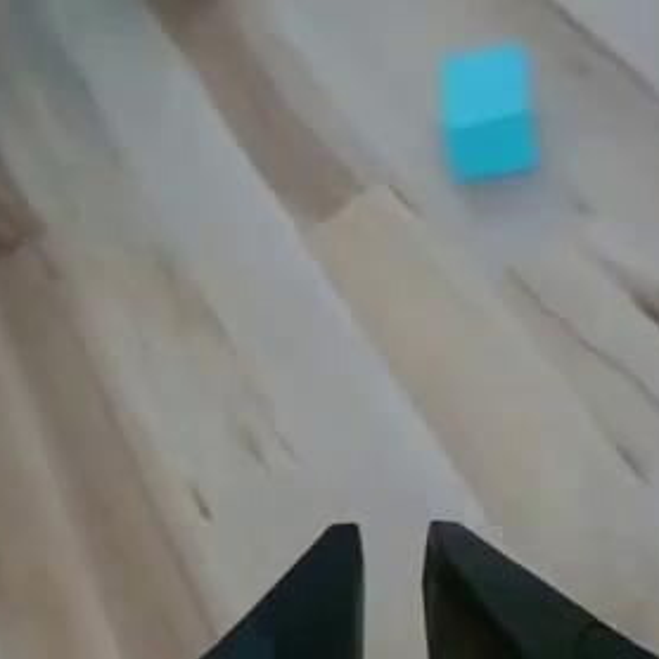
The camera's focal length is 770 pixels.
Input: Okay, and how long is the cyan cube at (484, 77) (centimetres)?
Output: approximately 4.1 cm
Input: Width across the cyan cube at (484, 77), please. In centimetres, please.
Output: approximately 2.8 cm
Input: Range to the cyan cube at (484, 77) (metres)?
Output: approximately 0.259 m
